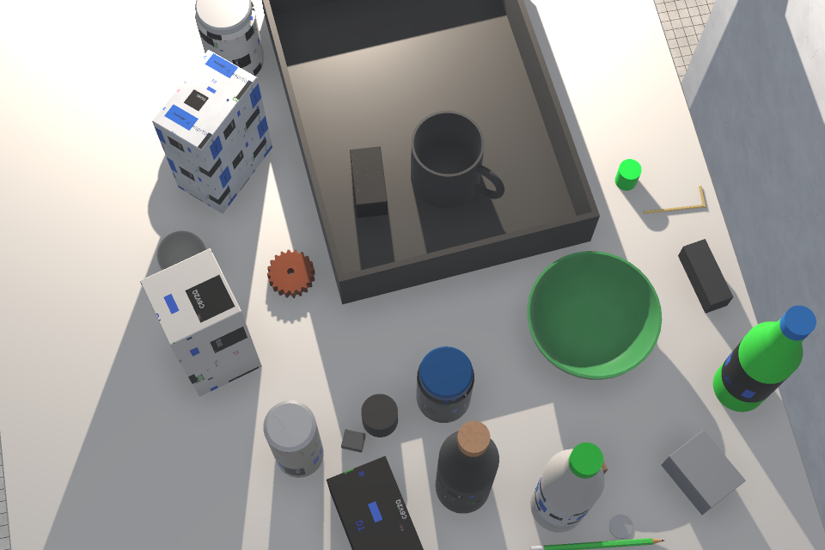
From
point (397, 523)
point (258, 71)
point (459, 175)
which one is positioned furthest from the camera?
point (258, 71)

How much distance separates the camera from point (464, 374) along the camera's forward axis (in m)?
1.303

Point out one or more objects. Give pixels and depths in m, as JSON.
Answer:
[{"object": "box", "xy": [202, 321], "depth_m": 1.229}, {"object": "bottle", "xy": [763, 360], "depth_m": 1.258}]

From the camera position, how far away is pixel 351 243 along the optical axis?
1.464 m

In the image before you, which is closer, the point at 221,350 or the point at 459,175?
the point at 221,350

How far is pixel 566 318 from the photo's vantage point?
1.432 m

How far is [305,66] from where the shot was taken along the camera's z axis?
1.546 meters

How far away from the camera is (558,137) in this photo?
4.824 ft

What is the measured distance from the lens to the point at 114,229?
1471 mm

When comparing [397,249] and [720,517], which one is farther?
[397,249]

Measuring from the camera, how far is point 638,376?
55.59 inches

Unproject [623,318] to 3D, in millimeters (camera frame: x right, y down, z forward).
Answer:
(240, 49, 1427)

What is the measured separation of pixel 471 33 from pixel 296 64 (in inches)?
8.69

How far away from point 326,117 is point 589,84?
0.327m

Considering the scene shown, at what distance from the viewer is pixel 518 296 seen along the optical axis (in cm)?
144.5

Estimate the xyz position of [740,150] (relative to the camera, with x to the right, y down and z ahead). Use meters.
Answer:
(0.607, -0.230, 2.322)

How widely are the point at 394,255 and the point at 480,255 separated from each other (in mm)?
108

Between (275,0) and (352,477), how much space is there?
60.9cm
